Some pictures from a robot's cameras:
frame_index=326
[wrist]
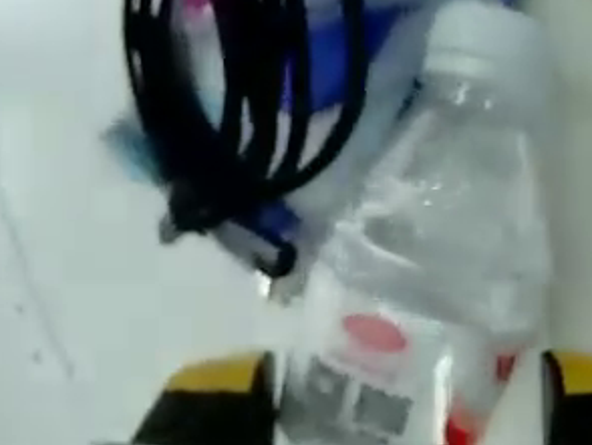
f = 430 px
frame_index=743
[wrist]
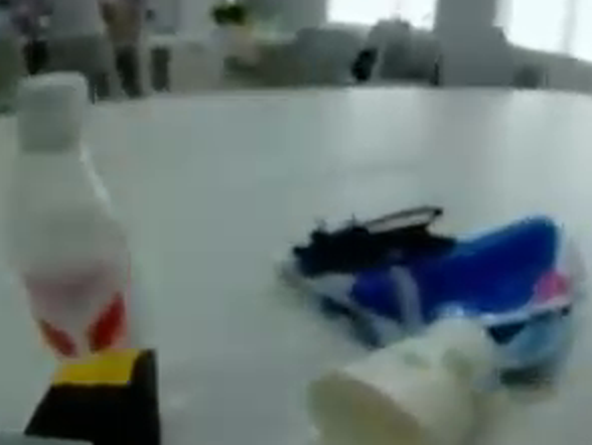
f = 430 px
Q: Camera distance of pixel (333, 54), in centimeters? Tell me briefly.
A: Pixel (333, 54) is at a depth of 148.7cm.
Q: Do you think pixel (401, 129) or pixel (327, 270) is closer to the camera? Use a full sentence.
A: For pixel (401, 129) versus pixel (327, 270), closer to the camera is pixel (327, 270).
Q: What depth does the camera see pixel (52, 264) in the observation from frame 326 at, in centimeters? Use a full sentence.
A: The scene depth at pixel (52, 264) in the observation from frame 326 is 22.5cm.
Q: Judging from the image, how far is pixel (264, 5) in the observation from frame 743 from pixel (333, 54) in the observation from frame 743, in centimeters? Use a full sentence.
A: In the real scene, pixel (264, 5) in the observation from frame 743 and pixel (333, 54) in the observation from frame 743 are separated by 479.6cm, point to point.
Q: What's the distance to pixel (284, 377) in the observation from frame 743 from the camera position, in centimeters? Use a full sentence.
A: Pixel (284, 377) in the observation from frame 743 sits 25.0cm from the camera.
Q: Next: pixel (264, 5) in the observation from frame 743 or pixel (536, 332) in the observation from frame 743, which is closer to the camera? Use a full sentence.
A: Looking at pixel (264, 5) in the observation from frame 743 and pixel (536, 332) in the observation from frame 743, the camera sits closer to pixel (536, 332) in the observation from frame 743.
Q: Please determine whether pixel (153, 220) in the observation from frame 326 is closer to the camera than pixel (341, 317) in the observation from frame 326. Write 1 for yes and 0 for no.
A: 0
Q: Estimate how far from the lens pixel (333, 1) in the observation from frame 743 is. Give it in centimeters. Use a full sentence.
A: Relative to the camera, pixel (333, 1) in the observation from frame 743 sits at a depth of 423.3cm.
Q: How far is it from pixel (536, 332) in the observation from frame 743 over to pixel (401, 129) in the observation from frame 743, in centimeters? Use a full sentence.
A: The direct distance between pixel (536, 332) in the observation from frame 743 and pixel (401, 129) in the observation from frame 743 works out to 59.6cm.
